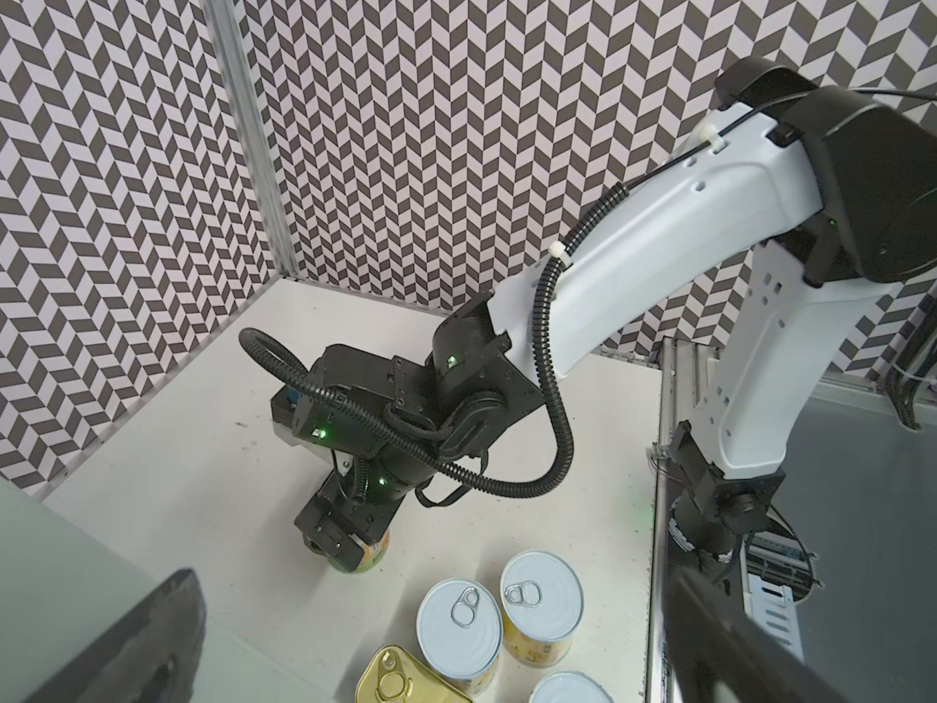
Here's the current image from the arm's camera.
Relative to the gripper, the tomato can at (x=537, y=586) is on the right.
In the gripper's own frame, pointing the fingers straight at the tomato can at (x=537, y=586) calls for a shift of 0.104 metres right and 0.301 metres down.
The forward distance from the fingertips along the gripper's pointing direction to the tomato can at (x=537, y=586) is 0.219 metres.
